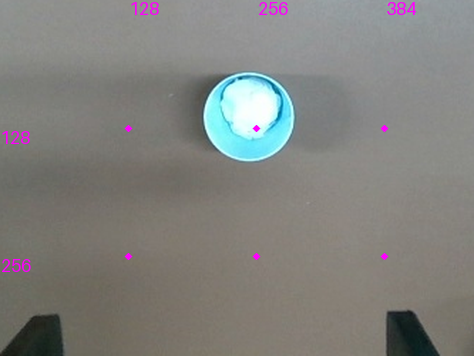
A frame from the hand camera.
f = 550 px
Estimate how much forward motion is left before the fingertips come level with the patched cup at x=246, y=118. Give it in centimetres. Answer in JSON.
{"answer_cm": 36.9}
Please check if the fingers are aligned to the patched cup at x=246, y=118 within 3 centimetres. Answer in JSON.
{"answer": true}
